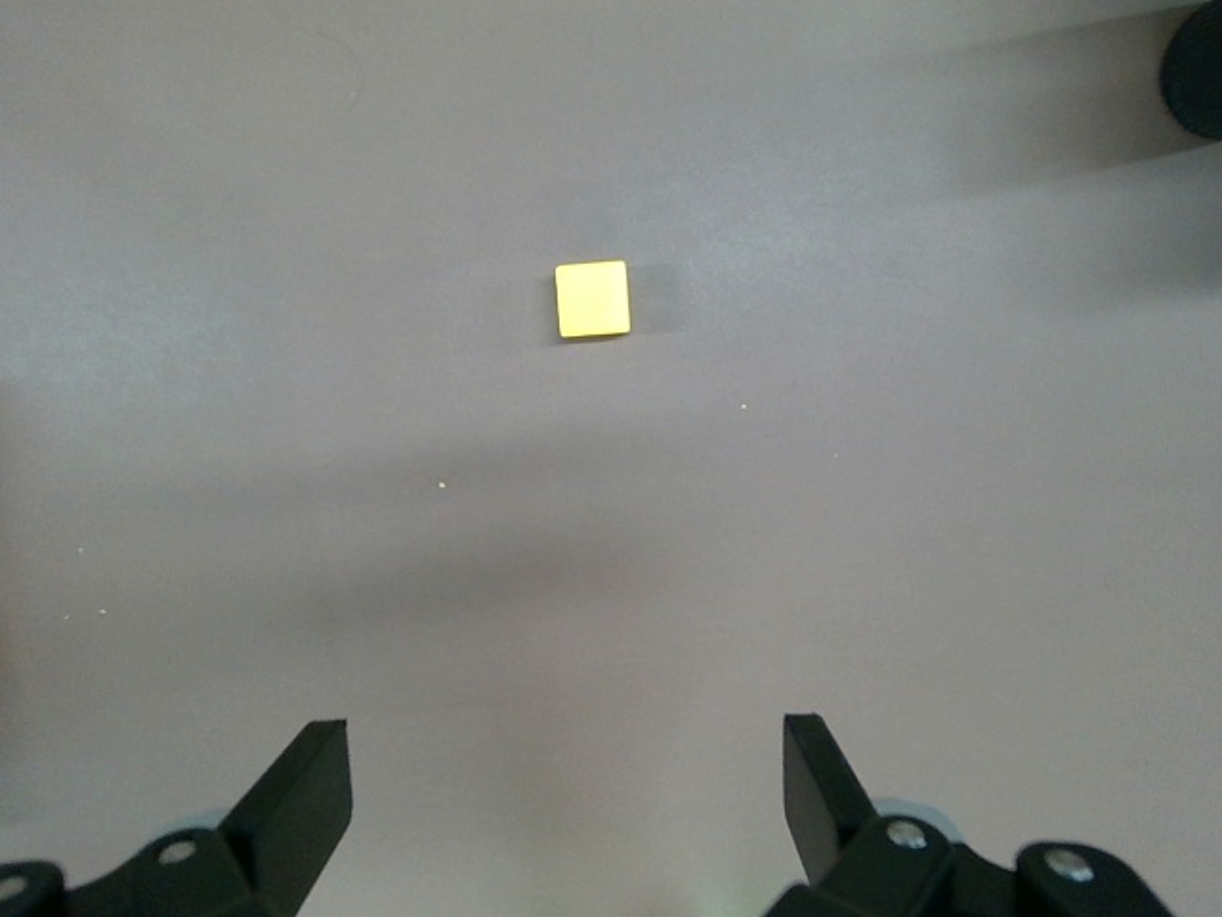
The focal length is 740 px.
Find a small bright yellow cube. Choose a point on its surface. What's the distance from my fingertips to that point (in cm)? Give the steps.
Where the fingertips would meet: at (567, 730), depth ≈ 16.4 cm
Small bright yellow cube: at (592, 291), depth ≈ 51.7 cm
Forward = object depth − fingertip depth = 51.7 − 16.4 = 35.3 cm
Right of the fingertips ≈ -0.5 cm
Down from the fingertips ≈ -17.9 cm
Straight-line distance = √(forward² + right² + down²) = √(35.3² + (-0.5)² + (-17.9)²) = 39.6 cm
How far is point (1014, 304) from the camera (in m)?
0.55
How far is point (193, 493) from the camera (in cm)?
60.1
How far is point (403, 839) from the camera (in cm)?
64.6
